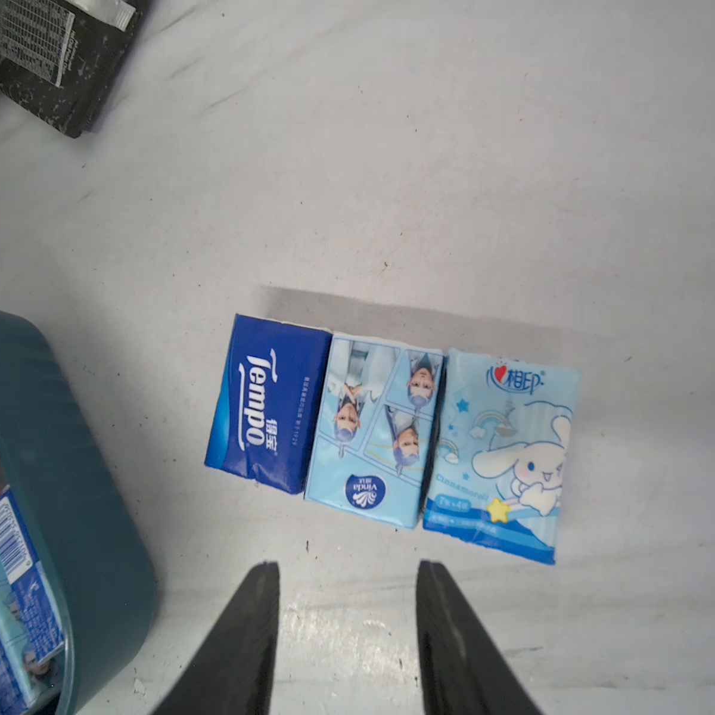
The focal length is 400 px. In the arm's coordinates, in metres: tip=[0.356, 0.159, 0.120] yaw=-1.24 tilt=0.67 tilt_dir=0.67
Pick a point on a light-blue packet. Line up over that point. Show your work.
Light-blue packet: at (512, 403)
Going straight down, the gripper lands at: (395, 517)
Error right in the image ≈ 0.048 m
Error up in the image ≈ 0.044 m
Image right, in the arm's axes = (cos(yaw), sin(yaw)) = (cos(-1.24), sin(-1.24)) = (0.325, -0.946)
Image up, in the arm's axes = (-sin(yaw), cos(yaw)) = (0.946, 0.325)
Move = error right × image right + error up × image up = 0.048 × (0.325, -0.946) + 0.044 × (0.946, 0.325) = (0.057, -0.031) m
Goal = tip + move = (0.356, 0.159) + (0.057, -0.031) = (0.413, 0.128) m
Distance to move = √(0.057² + (-0.031)²) = 0.065 m
Lined up to begin with (within 0.02 m)? 0.065 ≥ 0.02, so no
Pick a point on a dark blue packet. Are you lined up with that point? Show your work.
Dark blue packet: at (261, 438)
Going straight down, the gripper lands at: (395, 517)
Error right in the image ≈ -0.062 m
Error up in the image ≈ 0.030 m
Image right, in the arm's axes = (cos(yaw), sin(yaw)) = (cos(-1.24), sin(-1.24)) = (0.325, -0.946)
Image up, in the arm's axes = (-sin(yaw), cos(yaw)) = (0.946, 0.325)
Move = error right × image right + error up × image up = -0.062 × (0.325, -0.946) + 0.030 × (0.946, 0.325) = (0.008, 0.068) m
Goal = tip + move = (0.356, 0.159) + (0.008, 0.068) = (0.364, 0.227) m
Distance to move = √(0.008² + 0.068²) = 0.068 m
Lined up (within 0.02 m)? 0.068 ≥ 0.02, so no
